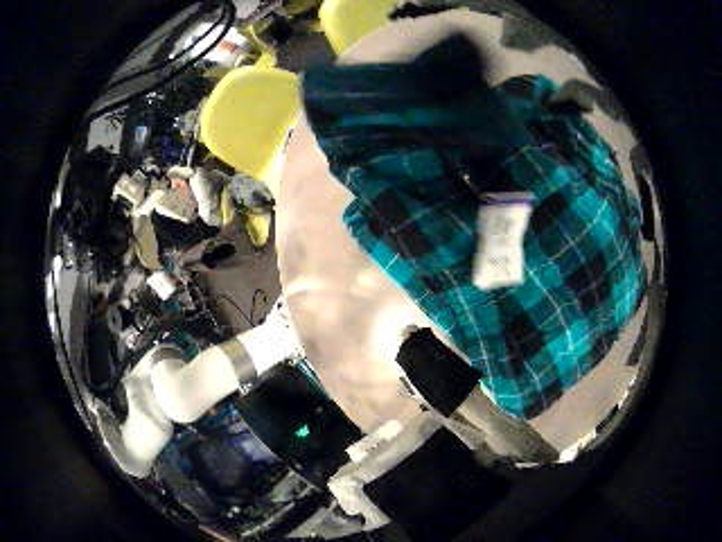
Which one is more in the foreground, the spot at pixel column 292, row 342 or the spot at pixel column 224, row 389?
spot at pixel column 224, row 389
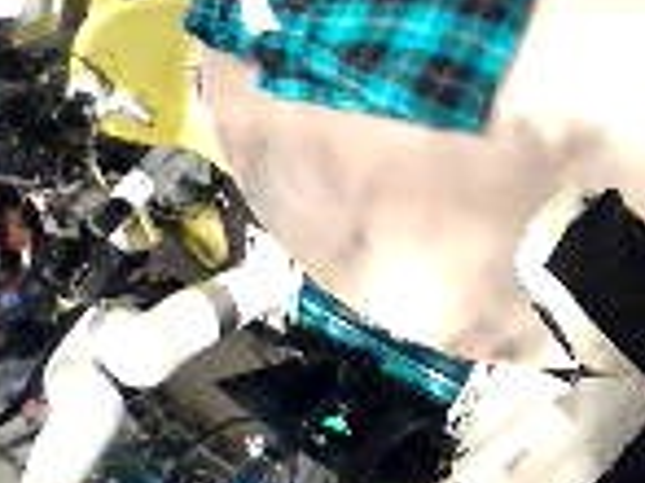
Which one is more in the foreground, the spot at pixel column 467, row 37 or the spot at pixel column 427, row 401?
spot at pixel column 467, row 37
